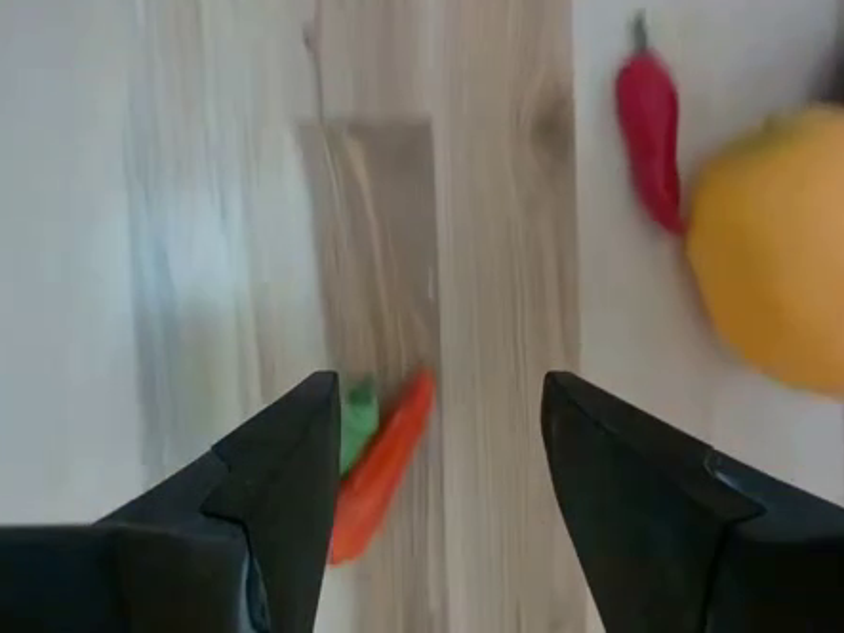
> Discarding the one that sits lower in the picture, which of the red chili at (650, 136) or the orange fruit at (822, 254) is kept? Answer in JSON.
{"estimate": "the red chili"}
> If this photo were rotated a quarter turn clockwise, would the red chili at (650, 136) end up above or below the small green chili at (357, 426)? Answer in JSON.
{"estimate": "below"}
> If the small orange chili at (383, 460) and the red chili at (650, 136) swapped places, which one would move rightward in the picture, the small orange chili at (383, 460) or the red chili at (650, 136)? Answer in JSON.
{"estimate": "the small orange chili"}
> In pixel coordinates with the origin at the top-left and y increasing downward, which has the larger y value: the orange fruit at (822, 254) or the red chili at (650, 136)? Answer in JSON.
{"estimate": "the orange fruit"}
> If a person described the orange fruit at (822, 254) as being to the left of the small orange chili at (383, 460) here, did they get it right? Answer in JSON.
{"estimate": "no"}
> If you faced the camera, which of your ears, left or right, would be farther from the orange fruit at (822, 254)? Answer in JSON.
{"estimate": "right"}
